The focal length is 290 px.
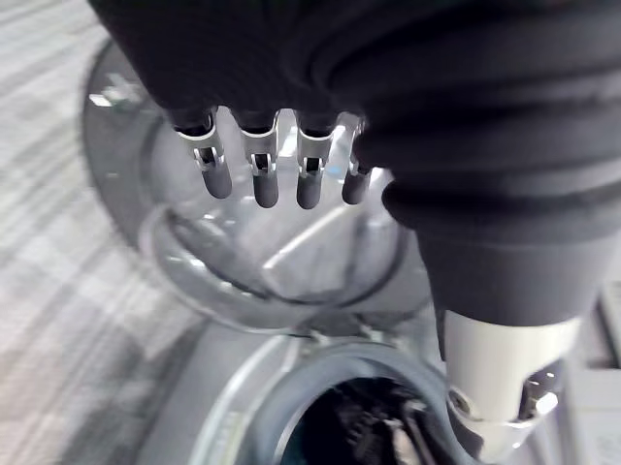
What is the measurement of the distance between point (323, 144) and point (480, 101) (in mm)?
101

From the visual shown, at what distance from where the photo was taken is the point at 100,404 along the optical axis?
52.4cm

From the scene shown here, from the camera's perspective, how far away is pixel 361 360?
43.0 centimetres

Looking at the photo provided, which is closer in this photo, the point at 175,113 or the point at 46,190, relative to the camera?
the point at 175,113

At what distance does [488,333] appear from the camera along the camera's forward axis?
0.072 m

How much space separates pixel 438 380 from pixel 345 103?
383 mm

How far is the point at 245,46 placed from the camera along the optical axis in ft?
0.198

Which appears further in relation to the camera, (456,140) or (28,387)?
(28,387)

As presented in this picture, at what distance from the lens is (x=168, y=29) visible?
2.39 inches

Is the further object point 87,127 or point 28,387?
point 28,387

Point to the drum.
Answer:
[360,427]

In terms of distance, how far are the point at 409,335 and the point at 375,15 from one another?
0.409 m

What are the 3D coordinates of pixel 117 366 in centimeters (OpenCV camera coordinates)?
(-38.4, 24.0, 56.0)

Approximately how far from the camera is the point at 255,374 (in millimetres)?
479

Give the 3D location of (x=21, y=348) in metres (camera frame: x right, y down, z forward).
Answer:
(-0.470, 0.169, 0.458)

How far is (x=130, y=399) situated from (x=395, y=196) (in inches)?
27.49

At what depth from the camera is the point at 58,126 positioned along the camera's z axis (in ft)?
1.879

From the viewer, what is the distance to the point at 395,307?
403mm
